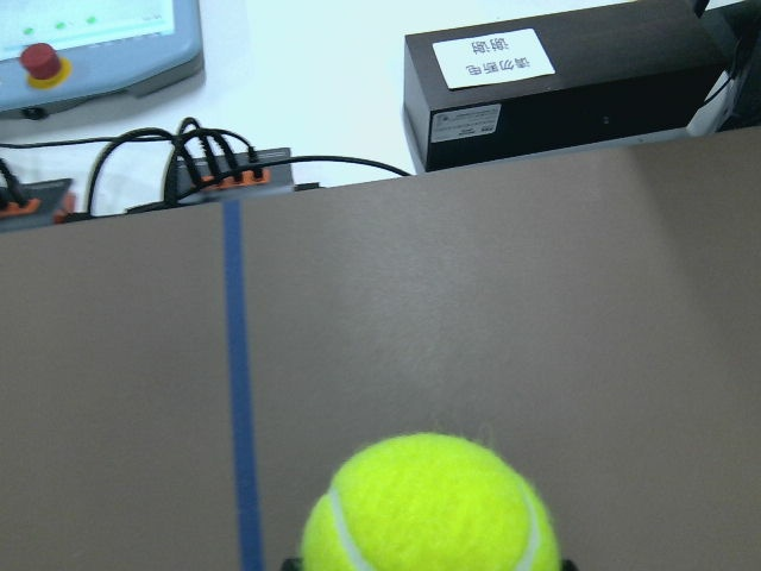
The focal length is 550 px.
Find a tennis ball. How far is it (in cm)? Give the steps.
Position in the image: (447, 520)
Edge pixels: (318, 502), (541, 502)
Apparent span = 541 - 318 = 223 px
Physical span ≈ 4.4 cm
Depth = focal length · physical span / apparent span = 550 · 4.4 / 223 = 10.9 cm
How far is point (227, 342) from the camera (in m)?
0.229
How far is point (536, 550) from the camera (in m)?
0.110
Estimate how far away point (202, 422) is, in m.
0.214
